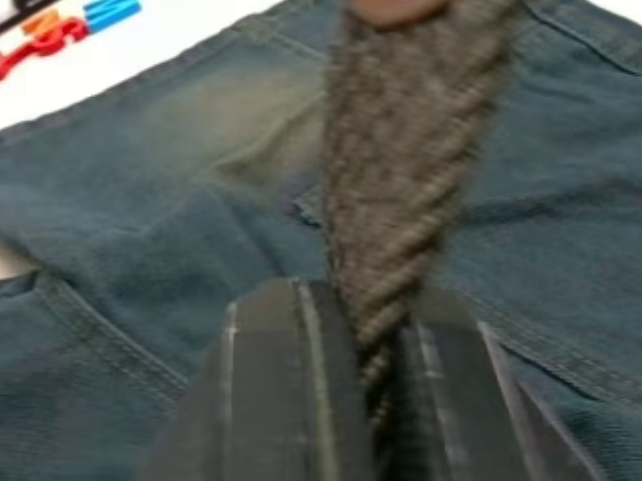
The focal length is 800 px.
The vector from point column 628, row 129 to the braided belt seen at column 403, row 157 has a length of ten inches.
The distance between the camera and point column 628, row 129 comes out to twelve inches.
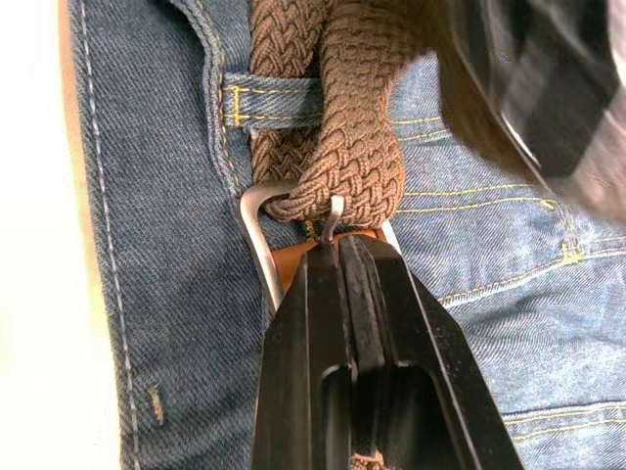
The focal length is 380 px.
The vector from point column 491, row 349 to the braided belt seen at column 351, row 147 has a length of four inches.
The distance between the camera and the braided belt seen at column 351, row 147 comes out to four inches.
